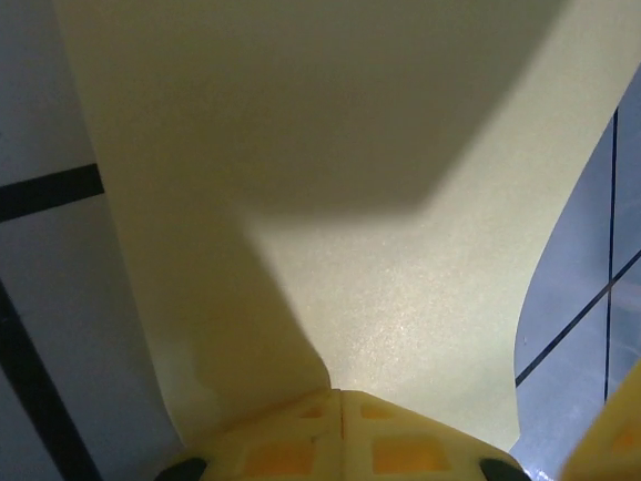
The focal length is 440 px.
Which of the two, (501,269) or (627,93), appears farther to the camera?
(627,93)

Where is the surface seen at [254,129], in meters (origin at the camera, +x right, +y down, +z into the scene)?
(-0.011, -0.018, 0.073)

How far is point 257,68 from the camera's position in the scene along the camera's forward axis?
0.235ft

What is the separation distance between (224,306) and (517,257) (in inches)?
3.88

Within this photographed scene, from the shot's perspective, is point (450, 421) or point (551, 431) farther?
point (551, 431)

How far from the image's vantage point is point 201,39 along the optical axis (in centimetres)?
6.5

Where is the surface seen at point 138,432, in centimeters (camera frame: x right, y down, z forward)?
(-2.9, 3.0, 6.8)

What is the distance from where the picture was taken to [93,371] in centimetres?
6.3

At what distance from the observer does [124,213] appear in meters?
0.06

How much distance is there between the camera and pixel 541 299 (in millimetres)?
150

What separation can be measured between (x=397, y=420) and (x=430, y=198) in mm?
52

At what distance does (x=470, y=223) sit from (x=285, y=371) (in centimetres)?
6.4

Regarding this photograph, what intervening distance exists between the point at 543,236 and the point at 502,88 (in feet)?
0.18

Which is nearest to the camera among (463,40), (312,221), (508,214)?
(312,221)

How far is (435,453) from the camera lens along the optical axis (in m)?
0.07

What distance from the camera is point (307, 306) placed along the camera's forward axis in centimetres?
8.5

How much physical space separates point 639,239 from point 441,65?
0.567ft

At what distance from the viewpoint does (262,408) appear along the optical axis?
0.08m

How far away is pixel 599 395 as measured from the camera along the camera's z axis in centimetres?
20.5

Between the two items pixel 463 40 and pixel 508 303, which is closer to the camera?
pixel 463 40

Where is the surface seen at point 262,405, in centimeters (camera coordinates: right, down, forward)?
(-1.1, 3.1, 8.2)

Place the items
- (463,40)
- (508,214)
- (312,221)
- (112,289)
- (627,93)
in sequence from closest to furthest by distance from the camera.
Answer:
(112,289), (312,221), (463,40), (508,214), (627,93)
